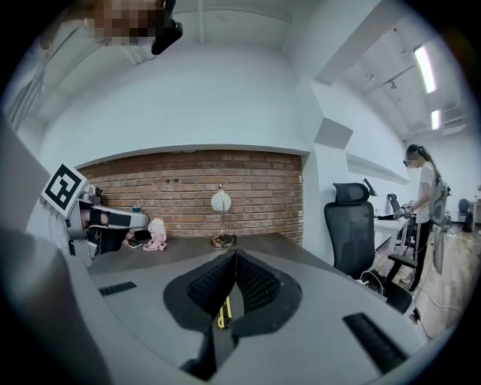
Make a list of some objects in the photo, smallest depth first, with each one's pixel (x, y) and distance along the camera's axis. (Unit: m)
1. pink cloth: [156, 228], 0.625 m
2. table lamp: [221, 201], 0.694 m

